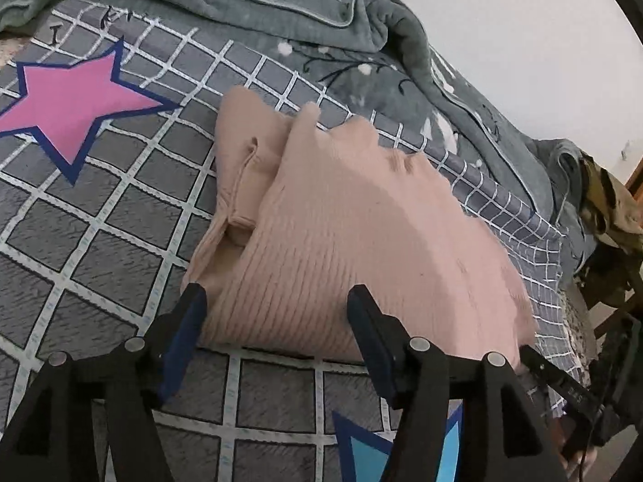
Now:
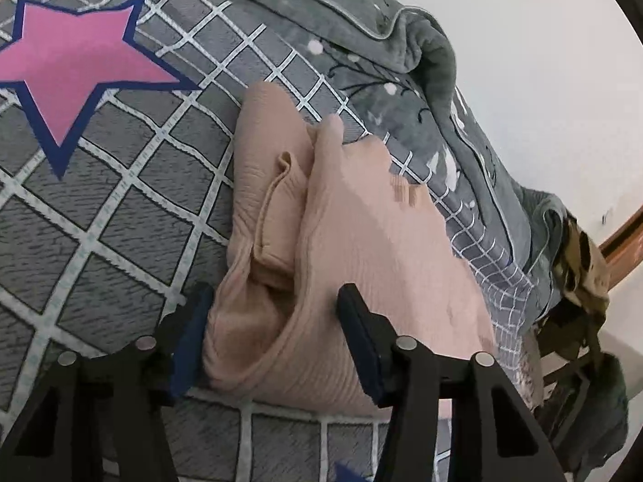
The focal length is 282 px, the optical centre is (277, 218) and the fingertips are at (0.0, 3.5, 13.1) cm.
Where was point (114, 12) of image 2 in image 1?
[100, 59]
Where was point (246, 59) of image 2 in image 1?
[221, 73]
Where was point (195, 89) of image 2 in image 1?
[177, 107]
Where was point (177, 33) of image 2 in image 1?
[157, 65]
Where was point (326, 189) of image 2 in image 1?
[300, 164]
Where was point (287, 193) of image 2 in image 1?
[256, 169]
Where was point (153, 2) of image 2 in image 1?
[131, 43]
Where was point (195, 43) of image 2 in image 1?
[175, 70]
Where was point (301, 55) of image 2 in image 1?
[272, 58]
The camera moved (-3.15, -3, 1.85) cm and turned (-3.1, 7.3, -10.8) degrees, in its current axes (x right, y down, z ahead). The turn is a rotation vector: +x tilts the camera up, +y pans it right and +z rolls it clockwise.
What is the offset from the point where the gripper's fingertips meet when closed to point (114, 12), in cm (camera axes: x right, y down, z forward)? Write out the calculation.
Same point in image 1: (100, 59)
Lens distortion: noticeable, but triangulation still works here
With the camera's turn undone = (100, 59) rotated by (3.1, -7.3, 10.8) degrees = (78, -16)
Disparity in x = 78 - 114 = -36 px
Pixels from centre = 78 - 277 = -199 px
Depth = (focal length × move right - pixels from centre × move ahead) / disparity = (282 × (-3.15) - (-199) × 1.85) / (-36) = (-888.3 - (-368.15)) / (-36) = -520.15 / (-36) = 14.4 cm
Right of the camera ≈ -12.4 cm
Down from the camera ≈ -15.7 cm
From the fingertips = (right, down, depth) - fingertips = (-12.4, -15.7, 14.4) - (0.0, 3.5, 13.1) = (-12.4, -19.2, 1.3) cm
Would the fingertips close on that exact spot? no
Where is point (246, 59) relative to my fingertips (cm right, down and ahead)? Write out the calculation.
Same point in image 1: (221, 73)
Lens distortion: noticeable, but triangulation still works here
With the camera's turn undone = (221, 73) rotated by (3.1, -7.3, 10.8) degrees = (212, 37)
Disparity in x = 212 - 246 = -34 px
Pixels from centre = 212 - 277 = -65 px
Depth = (focal length × move right - pixels from centre × move ahead) / disparity = (282 × (-3.15) - (-65) × 1.85) / (-34) = (-888.3 - (-120.25)) / (-34) = -768.05 / (-34) = 22.6 cm
Right of the camera ≈ -2.8 cm
Down from the camera ≈ -14.5 cm
From the fingertips = (right, down, depth) - fingertips = (-2.8, -14.5, 22.6) - (0.0, 3.5, 13.1) = (-2.8, -18.0, 9.5) cm
Would the fingertips close on that exact spot? no
